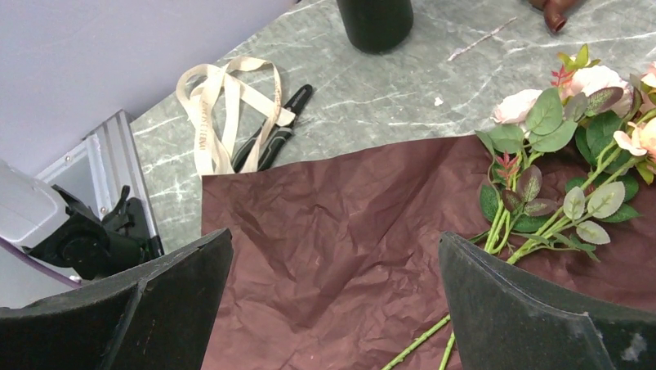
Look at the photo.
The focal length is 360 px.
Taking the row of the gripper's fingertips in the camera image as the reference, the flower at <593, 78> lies above it.
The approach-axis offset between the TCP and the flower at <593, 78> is 0.230 meters.
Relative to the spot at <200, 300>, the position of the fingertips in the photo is higher.
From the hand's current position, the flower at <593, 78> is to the right.
